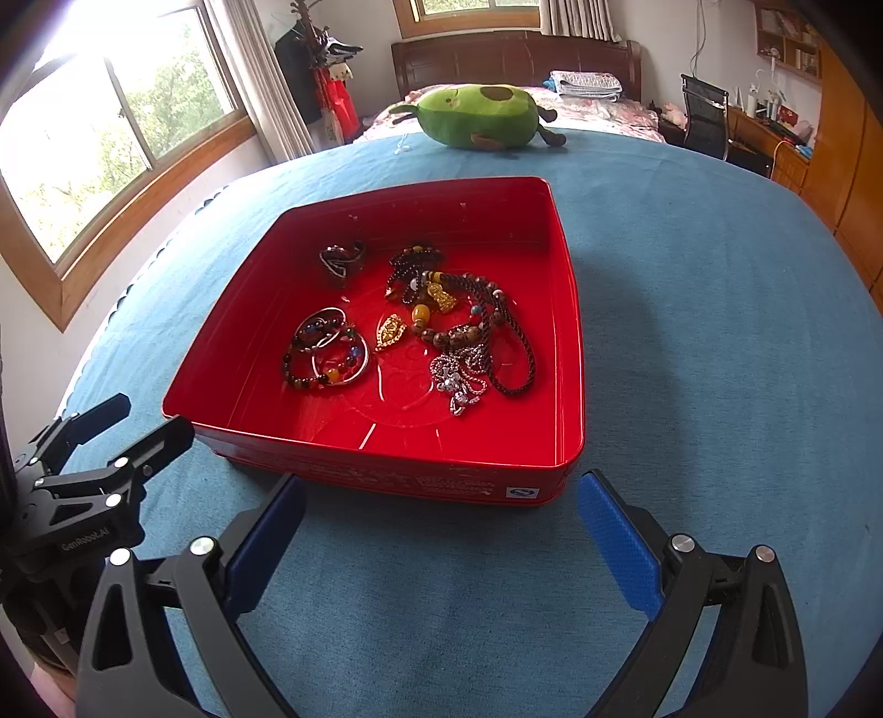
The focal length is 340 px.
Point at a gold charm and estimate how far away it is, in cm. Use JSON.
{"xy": [446, 302], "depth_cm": 24.8}
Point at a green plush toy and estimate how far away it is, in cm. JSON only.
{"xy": [467, 115], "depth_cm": 36.8}
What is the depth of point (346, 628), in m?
0.146
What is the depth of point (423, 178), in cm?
38.5
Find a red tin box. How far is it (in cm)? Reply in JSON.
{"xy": [384, 432], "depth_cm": 20.7}
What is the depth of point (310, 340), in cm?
25.1
